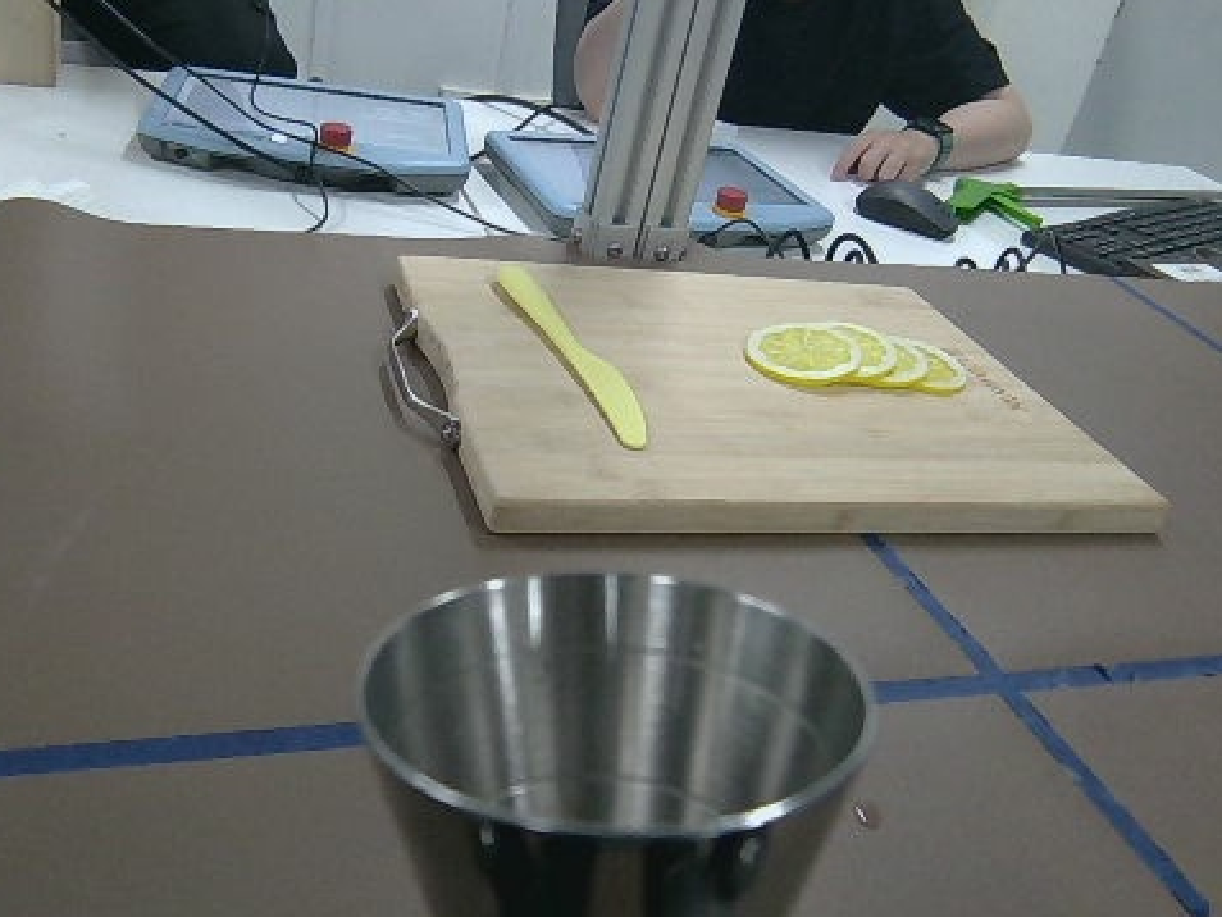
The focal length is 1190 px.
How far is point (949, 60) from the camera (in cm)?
153.8
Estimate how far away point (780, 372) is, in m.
0.594
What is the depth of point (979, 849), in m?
0.369
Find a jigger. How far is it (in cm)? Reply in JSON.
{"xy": [616, 754], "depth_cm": 14.3}
